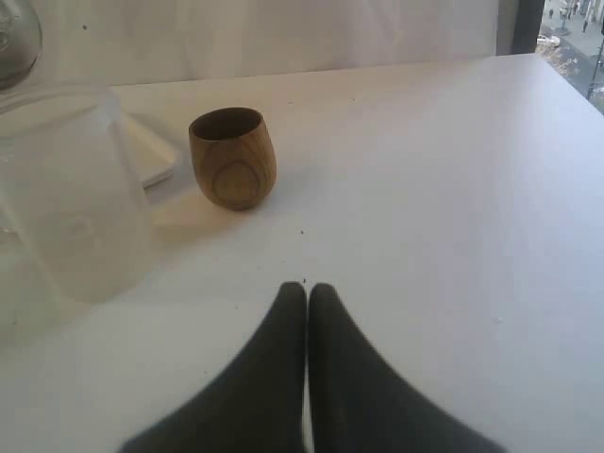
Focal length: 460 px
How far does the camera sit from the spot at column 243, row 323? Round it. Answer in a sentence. Seen from the camera, the spot at column 243, row 323 lies at a depth of 35 cm.
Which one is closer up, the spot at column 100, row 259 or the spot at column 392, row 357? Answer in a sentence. In the depth comparison of the spot at column 100, row 259 and the spot at column 392, row 357, the closer one is the spot at column 392, row 357.
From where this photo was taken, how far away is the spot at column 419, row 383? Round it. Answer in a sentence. The estimated depth of the spot at column 419, row 383 from the camera is 29 cm.
